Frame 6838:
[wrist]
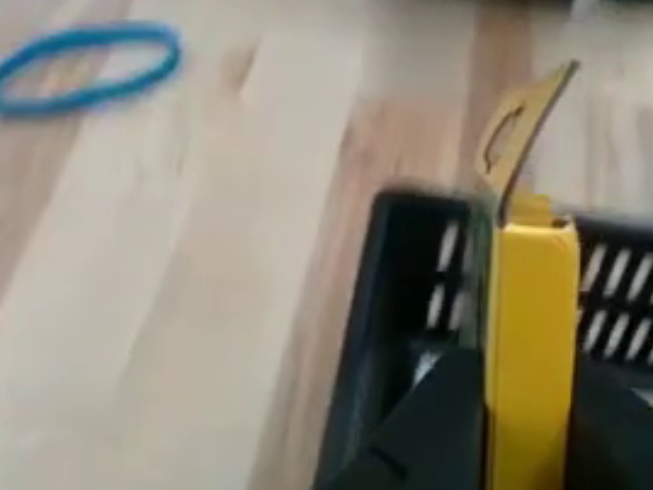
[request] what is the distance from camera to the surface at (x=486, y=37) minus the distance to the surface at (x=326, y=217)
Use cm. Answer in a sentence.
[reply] The depth gap between the surface at (x=326, y=217) and the farther surface at (x=486, y=37) is 6.4 centimeters.
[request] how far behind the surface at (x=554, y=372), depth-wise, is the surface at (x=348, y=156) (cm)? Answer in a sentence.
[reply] The additional distance from the camera to the surface at (x=348, y=156), beyond the surface at (x=554, y=372), is 20.9 centimeters.
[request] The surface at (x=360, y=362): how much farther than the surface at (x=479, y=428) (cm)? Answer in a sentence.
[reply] The range offset of the surface at (x=360, y=362) beyond the surface at (x=479, y=428) is 10.0 centimeters.
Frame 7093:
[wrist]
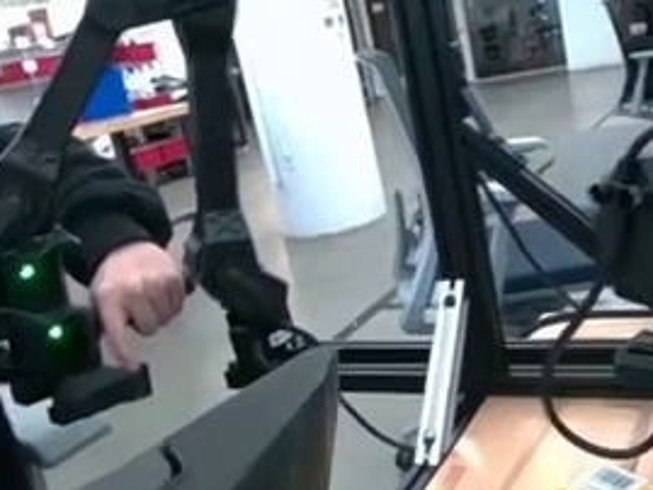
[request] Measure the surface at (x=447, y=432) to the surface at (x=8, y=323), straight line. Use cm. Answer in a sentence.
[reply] The estimated distance from the surface at (x=8, y=323) to the surface at (x=447, y=432) is 31.9 centimeters.
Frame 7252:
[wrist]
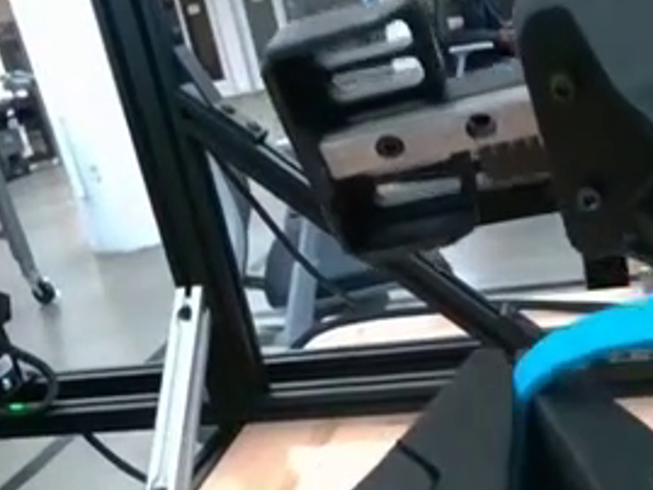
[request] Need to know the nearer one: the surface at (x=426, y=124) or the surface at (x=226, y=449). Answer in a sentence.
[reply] Between the surface at (x=426, y=124) and the surface at (x=226, y=449), the one closer to the camera is the surface at (x=426, y=124).
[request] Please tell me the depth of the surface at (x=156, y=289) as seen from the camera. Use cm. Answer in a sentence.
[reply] The estimated depth of the surface at (x=156, y=289) from the camera is 364.2 centimeters.
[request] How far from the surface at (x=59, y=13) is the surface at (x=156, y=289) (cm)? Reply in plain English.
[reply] Straight-line distance, the surface at (x=156, y=289) to the surface at (x=59, y=13): 153.8 centimeters.
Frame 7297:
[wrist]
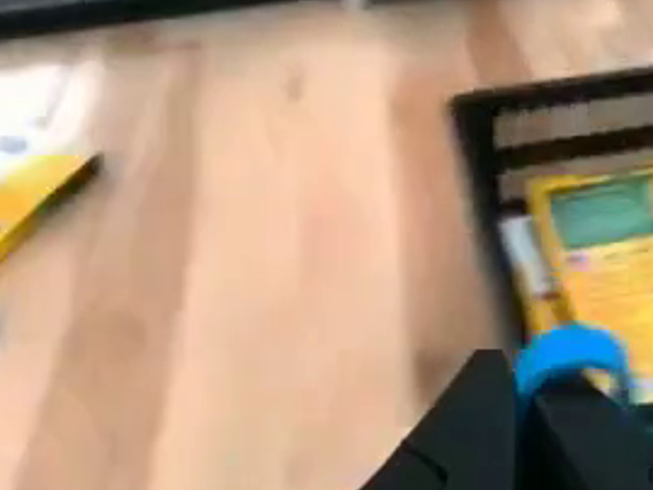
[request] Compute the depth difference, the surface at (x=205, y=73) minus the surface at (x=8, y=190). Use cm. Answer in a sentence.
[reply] The depth offset of the surface at (x=205, y=73) relative to the surface at (x=8, y=190) is 6.7 centimeters.
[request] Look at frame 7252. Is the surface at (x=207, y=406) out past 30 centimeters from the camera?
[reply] Yes
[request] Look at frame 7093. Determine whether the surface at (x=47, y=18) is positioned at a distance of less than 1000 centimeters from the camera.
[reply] Yes
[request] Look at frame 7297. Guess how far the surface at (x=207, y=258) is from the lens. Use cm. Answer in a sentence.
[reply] The range from the camera to the surface at (x=207, y=258) is 33.5 centimeters.
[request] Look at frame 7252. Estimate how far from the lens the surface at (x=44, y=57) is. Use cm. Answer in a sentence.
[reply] The photo places the surface at (x=44, y=57) at a depth of 419.1 centimeters.
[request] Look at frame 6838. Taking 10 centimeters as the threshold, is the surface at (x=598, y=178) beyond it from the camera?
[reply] Yes
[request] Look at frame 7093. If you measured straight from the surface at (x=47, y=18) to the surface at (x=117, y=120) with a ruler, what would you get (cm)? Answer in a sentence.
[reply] A straight line from the surface at (x=47, y=18) to the surface at (x=117, y=120) would be 192.7 centimeters long.
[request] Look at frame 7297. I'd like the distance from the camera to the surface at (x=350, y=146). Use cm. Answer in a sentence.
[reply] The surface at (x=350, y=146) appears at a camera distance of 37.2 centimeters.
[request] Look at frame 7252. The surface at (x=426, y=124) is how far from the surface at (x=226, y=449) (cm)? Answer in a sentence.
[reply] The direct distance between the surface at (x=226, y=449) and the surface at (x=426, y=124) works out to 42.4 centimeters.
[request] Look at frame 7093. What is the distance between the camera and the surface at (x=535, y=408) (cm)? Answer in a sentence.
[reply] Looking through the camera, the surface at (x=535, y=408) is about 62.6 centimeters away.
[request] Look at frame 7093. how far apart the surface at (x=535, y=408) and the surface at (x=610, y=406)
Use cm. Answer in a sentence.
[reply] A straight line from the surface at (x=535, y=408) to the surface at (x=610, y=406) would be 6.1 centimeters long.
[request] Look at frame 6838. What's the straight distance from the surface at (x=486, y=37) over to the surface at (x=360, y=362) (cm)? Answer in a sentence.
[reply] As the crow flies, the surface at (x=486, y=37) to the surface at (x=360, y=362) is 20.7 centimeters.
